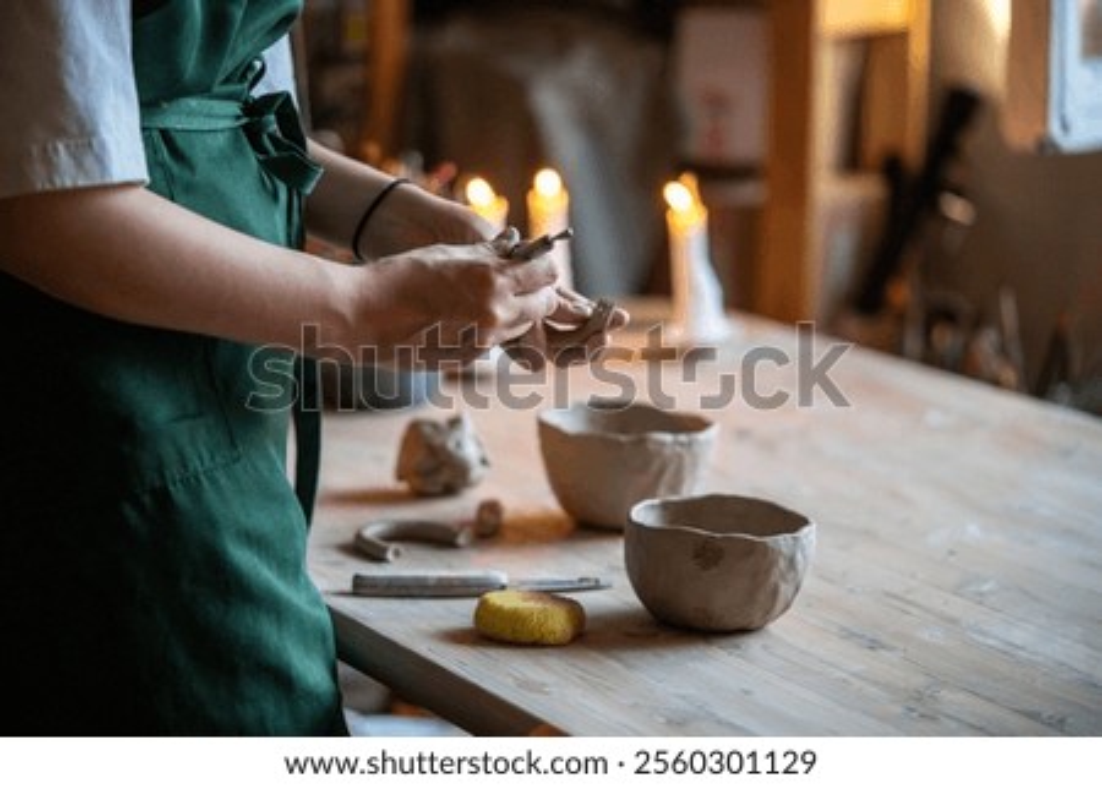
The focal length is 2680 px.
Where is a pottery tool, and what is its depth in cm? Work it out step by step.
Location: (464, 583)
Opposite edges: (353, 583), (608, 583)
Apparent size = 608 − 353 = 255 px
Real size ≈ 16.8 cm
Depth = focal length × real size ÷ apparent size = 2680 × 16.8 ÷ 255 = 176.6 cm
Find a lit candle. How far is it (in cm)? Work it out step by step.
Location: (691, 265)
Opposite edges: (682, 175), (701, 339)
Apparent size = √((701 − 682)² + (339 − 175)²) = 165 px
Real size ≈ 15.9 cm
Depth = focal length × real size ÷ apparent size = 2680 × 15.9 ÷ 165 = 258.3 cm
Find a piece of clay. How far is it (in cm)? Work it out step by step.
Location: (442, 456)
Opposite edges: (397, 464), (483, 449)
Apparent size = √((483 − 397)² + (464 − 449)²) = 87 px
Real size ≈ 6.5 cm
Depth = focal length × real size ÷ apparent size = 2680 × 6.5 ÷ 87 = 200.2 cm
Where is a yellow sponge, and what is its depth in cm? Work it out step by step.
Location: (530, 618)
Opposite edges: (476, 613), (584, 620)
Apparent size = √((584 − 476)² + (620 − 613)²) = 108 px
Real size ≈ 6.7 cm
Depth = focal length × real size ÷ apparent size = 2680 × 6.7 ÷ 108 = 166.3 cm
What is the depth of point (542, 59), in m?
3.400
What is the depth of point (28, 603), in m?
1.582
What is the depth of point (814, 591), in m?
1.777
